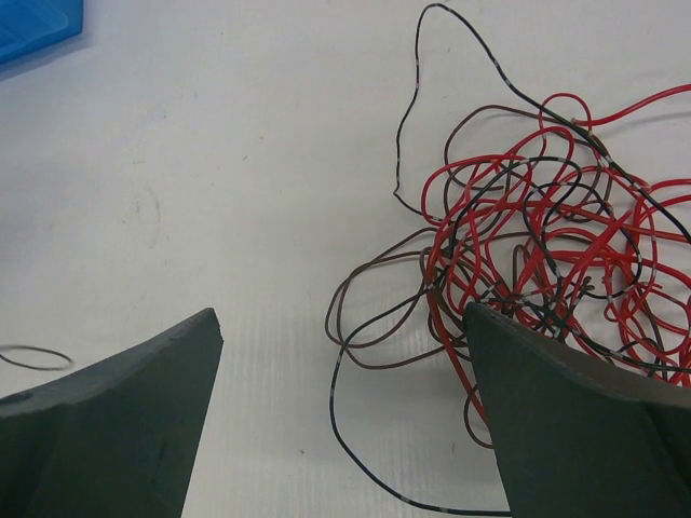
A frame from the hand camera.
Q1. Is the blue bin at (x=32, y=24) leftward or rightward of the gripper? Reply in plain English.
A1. Confirmed: left.

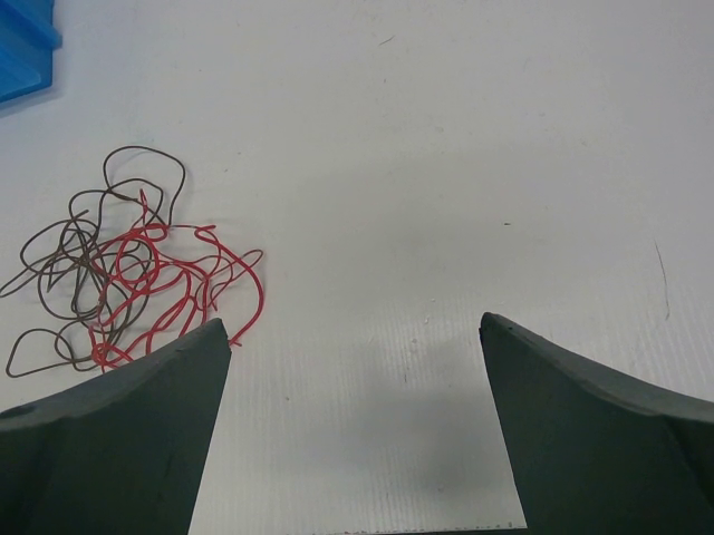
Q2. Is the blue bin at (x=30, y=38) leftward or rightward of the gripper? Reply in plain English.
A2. Confirmed: left.

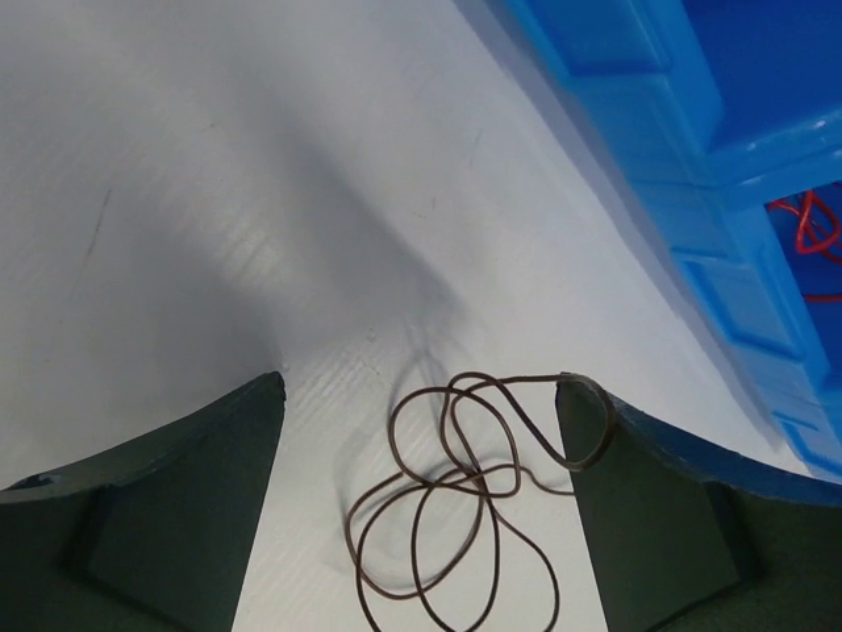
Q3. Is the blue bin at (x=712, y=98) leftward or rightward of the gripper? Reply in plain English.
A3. Confirmed: right.

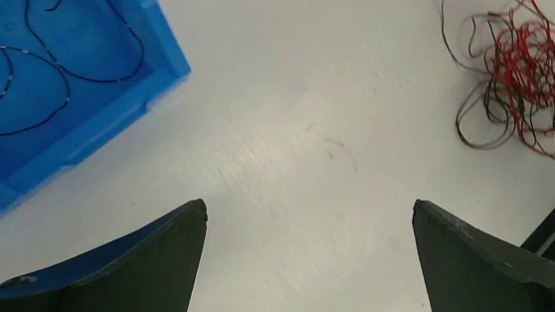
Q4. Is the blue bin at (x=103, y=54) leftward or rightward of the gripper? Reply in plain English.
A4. Confirmed: left.

